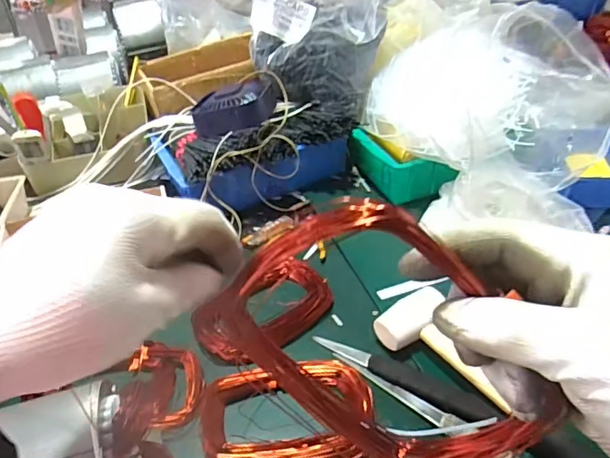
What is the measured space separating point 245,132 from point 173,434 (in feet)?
1.421

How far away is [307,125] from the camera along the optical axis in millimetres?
778

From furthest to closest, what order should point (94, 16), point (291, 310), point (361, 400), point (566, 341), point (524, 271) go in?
point (94, 16)
point (291, 310)
point (361, 400)
point (524, 271)
point (566, 341)

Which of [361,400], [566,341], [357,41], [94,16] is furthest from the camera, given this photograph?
[94,16]

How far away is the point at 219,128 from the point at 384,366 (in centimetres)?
42.7

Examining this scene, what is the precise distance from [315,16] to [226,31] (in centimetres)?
68.0

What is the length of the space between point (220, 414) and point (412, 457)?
10.59 inches

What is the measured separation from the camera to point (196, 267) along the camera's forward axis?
25.2cm

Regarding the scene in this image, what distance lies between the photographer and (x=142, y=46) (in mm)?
1259

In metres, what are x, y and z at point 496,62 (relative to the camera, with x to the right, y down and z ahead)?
(0.277, -0.244, 0.785)

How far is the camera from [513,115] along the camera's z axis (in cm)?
78.3

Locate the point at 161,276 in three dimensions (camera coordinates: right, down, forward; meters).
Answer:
(-0.067, 0.022, 0.222)

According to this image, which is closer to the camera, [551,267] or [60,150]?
[551,267]

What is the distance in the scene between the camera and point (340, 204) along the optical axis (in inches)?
31.62

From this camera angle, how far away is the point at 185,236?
0.737 feet

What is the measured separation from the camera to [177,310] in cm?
22.9

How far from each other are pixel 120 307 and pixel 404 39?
84.2 centimetres

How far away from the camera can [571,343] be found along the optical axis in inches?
7.83

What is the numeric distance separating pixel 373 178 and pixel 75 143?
0.523 meters

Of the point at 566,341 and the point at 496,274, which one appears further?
the point at 496,274

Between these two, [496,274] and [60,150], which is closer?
[496,274]

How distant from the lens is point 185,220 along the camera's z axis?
225 mm

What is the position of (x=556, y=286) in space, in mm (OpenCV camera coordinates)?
(103, 25, 219)
